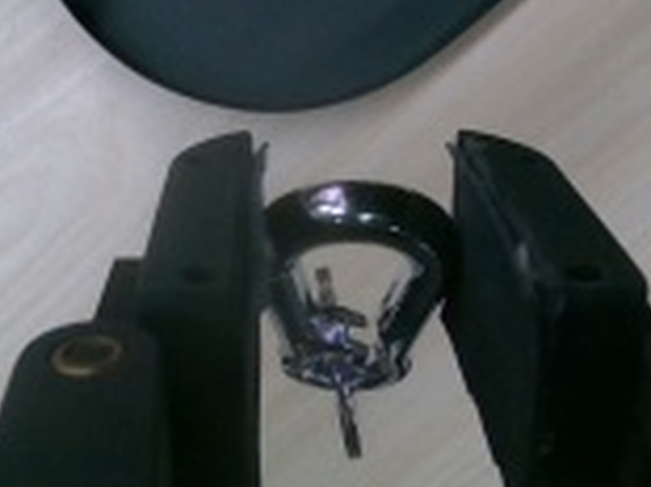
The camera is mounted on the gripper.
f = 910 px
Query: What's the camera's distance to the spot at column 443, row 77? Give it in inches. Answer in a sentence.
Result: In this image, the depth of the spot at column 443, row 77 is roughly 11.5 inches.
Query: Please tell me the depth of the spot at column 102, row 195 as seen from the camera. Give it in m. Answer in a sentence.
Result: The z-distance from the camera to the spot at column 102, row 195 is 0.291 metres.
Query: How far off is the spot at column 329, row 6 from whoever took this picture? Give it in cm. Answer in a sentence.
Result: The range from the camera to the spot at column 329, row 6 is 28.7 centimetres.
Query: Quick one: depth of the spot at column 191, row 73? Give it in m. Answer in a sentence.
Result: In this image, the depth of the spot at column 191, row 73 is roughly 0.287 metres.
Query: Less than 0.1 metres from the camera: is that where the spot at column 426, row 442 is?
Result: No
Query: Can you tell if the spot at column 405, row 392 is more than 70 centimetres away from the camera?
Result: No
